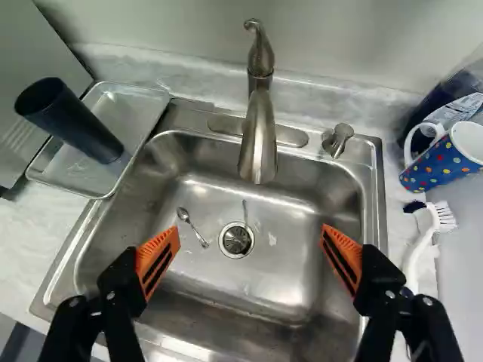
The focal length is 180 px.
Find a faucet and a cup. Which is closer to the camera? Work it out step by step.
Faucet: pixel (257, 158), depth ≈ 20.9 cm
Cup: pixel (453, 156), depth ≈ 28.6 cm
Comparison: 20.9 < 28.6
Closer to the camera: faucet
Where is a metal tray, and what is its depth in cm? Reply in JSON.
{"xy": [130, 109], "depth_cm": 49.7}
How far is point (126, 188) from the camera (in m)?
0.42
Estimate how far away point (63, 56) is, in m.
0.41
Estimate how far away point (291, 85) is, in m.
0.42
